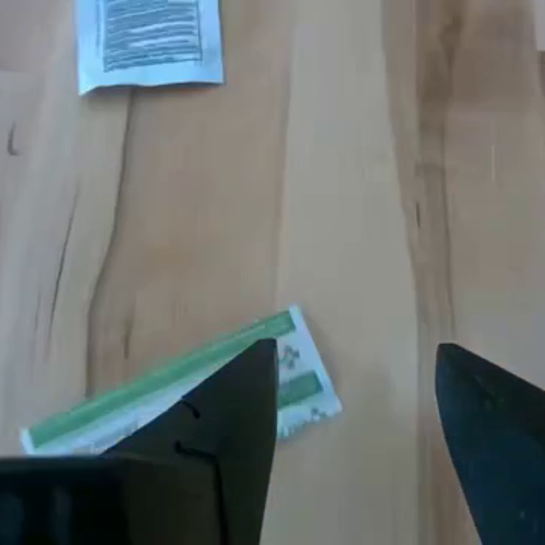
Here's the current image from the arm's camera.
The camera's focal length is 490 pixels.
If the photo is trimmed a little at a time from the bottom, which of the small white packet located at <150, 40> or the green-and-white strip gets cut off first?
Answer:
The green-and-white strip.
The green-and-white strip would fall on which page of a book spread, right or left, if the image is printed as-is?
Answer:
Left.
